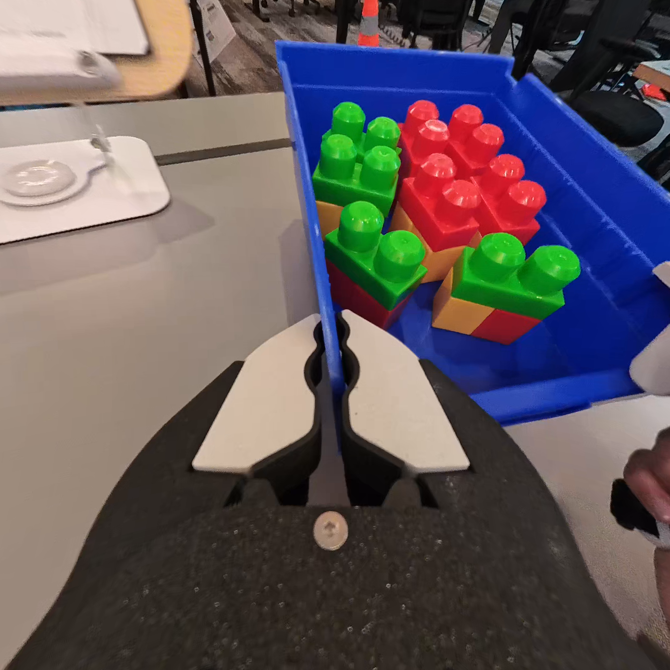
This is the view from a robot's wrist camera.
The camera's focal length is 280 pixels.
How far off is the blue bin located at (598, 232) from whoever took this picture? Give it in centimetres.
Roughly 18.8 cm.

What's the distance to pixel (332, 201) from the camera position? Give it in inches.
I'd say 8.5 in.

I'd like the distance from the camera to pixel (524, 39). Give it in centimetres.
The camera is 246.9 cm from pixel (524, 39).

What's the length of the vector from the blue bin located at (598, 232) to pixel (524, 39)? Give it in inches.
Roughly 146.3 in.

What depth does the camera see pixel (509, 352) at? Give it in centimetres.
21.3 cm from the camera.

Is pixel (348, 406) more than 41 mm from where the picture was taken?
yes

